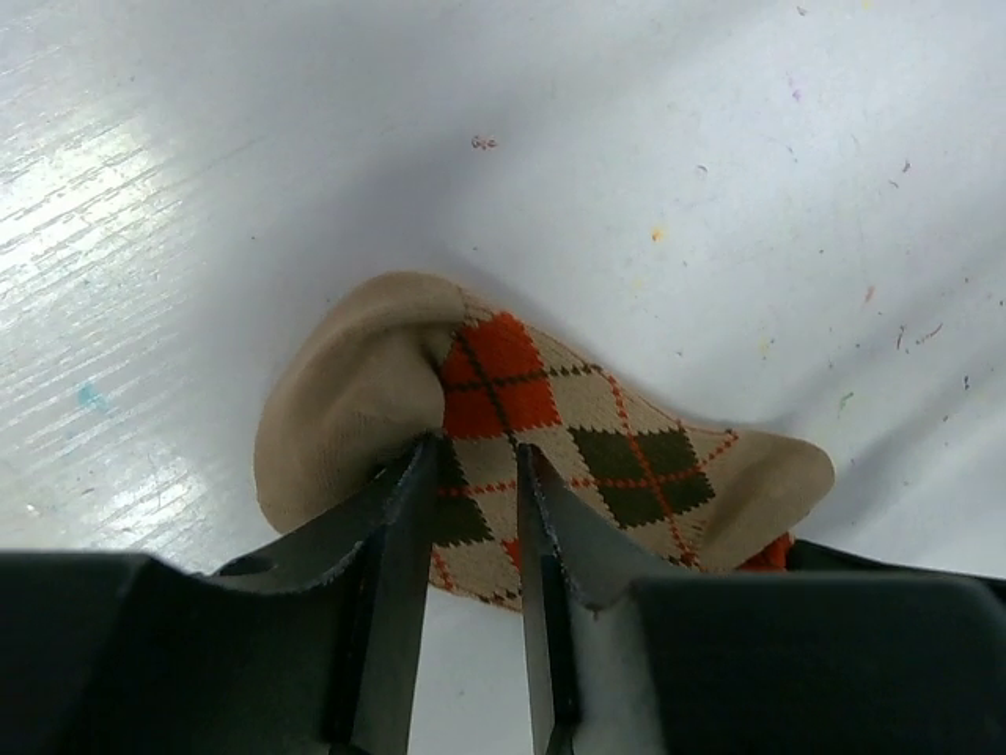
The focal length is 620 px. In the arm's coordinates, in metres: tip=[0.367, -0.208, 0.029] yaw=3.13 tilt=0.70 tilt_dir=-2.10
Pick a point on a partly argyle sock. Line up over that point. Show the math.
Partly argyle sock: at (414, 357)
Where the gripper would land: (459, 436)
Gap right in the image ~ -0.012 m
Gap up in the image ~ 0.024 m
Image right, in the arm's axes = (cos(yaw), sin(yaw)) = (cos(3.13), sin(3.13)) = (-1.000, 0.012)
Image up, in the arm's axes = (-sin(yaw), cos(yaw)) = (-0.012, -1.000)
Move = gap right * image right + gap up * image up = -0.012 * (-1.000, 0.012) + 0.024 * (-0.012, -1.000) = (0.012, -0.024) m
Target = tip + move = (0.367, -0.208) + (0.012, -0.024) = (0.379, -0.232) m
Length of the move = sqrt(0.012**2 + (-0.024)**2) = 0.027 m
Already lined up (within 0.02 m)? 0.027 >= 0.02, so no
